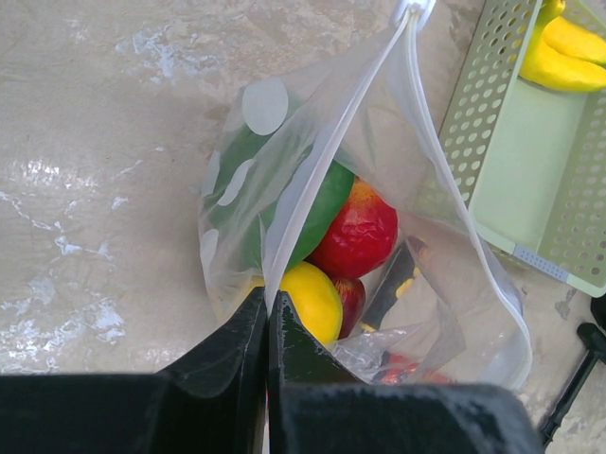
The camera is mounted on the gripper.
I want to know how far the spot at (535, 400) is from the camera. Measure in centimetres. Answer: 51.3
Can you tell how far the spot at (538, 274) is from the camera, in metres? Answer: 0.502
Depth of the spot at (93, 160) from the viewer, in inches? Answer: 11.8
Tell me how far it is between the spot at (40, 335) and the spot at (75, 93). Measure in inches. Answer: 7.1
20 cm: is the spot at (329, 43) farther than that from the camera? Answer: yep
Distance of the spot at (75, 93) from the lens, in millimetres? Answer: 292
